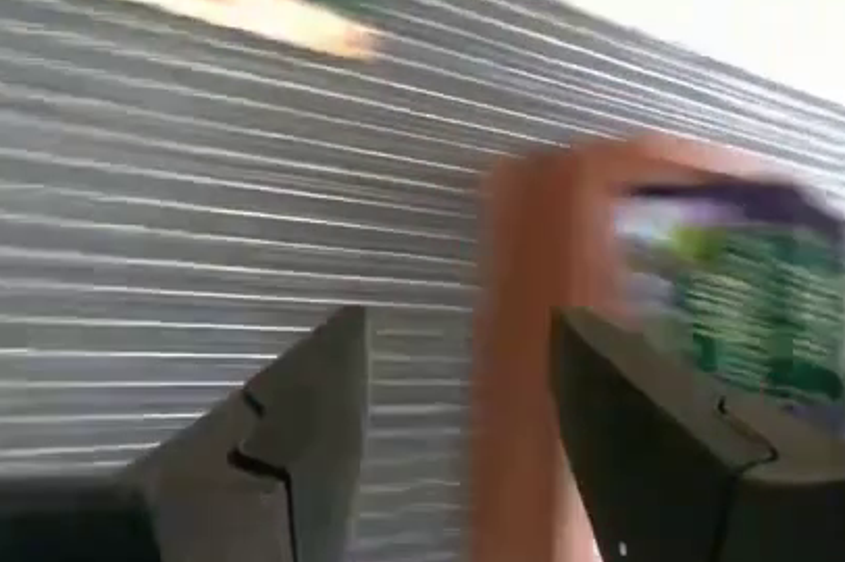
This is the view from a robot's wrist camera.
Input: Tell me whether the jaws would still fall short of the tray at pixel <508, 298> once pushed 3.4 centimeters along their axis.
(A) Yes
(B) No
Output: A
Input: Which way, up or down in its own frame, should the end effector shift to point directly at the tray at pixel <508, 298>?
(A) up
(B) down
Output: B
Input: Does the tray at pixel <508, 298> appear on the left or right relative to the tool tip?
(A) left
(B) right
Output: B
